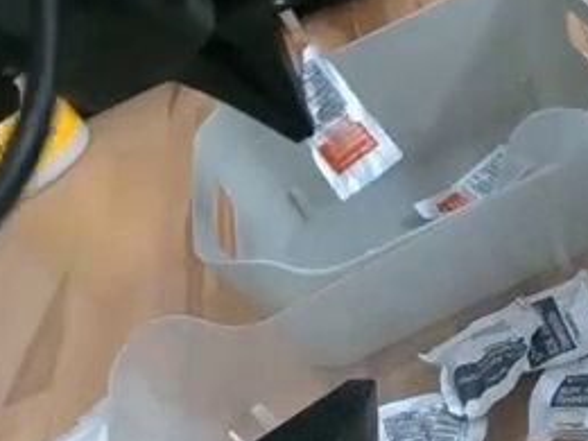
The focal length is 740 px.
**Question:** From the camera's point of view, how much farther is the spot at pixel 66,362 than the spot at pixel 166,430 (cm)? Leave out the unit.
**Answer:** 17.4

**Question:** From the viewpoint of this shot, is the spot at pixel 426,229 under 50 centimeters away? Write 1 for yes and 0 for no.
**Answer:** 1

**Question:** farther from camera: the spot at pixel 525,50 or the spot at pixel 292,297?
**Answer:** spot at pixel 525,50

**Question:** Depth estimate for the white bin seen at 478,44, please. Answer in cm. Leave out the unit.
**Answer:** 39.0

**Question:** Which is closest to the camera between the spot at pixel 168,329 and the spot at pixel 111,14?
**Answer:** spot at pixel 111,14

